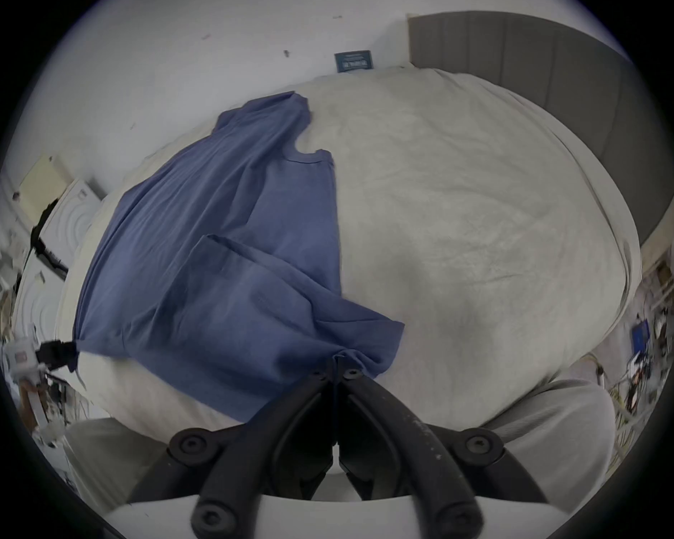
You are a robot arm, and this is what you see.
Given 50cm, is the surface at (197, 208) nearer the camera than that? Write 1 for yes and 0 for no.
1
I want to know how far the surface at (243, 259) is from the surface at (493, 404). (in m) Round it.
Looks like 0.20m.
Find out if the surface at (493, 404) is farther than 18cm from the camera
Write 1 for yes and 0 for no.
0
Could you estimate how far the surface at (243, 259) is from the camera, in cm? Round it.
Roughly 15cm.
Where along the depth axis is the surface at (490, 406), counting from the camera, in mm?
Somewhere near 84mm.
